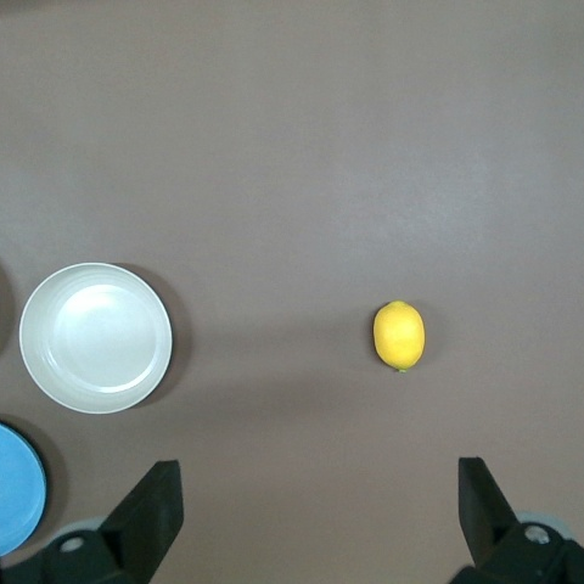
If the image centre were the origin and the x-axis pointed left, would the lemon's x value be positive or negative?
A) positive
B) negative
B)
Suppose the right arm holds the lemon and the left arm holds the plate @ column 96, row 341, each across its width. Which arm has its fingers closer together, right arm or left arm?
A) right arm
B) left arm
A)
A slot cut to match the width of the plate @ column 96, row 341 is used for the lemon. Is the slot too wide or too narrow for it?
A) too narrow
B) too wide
B)
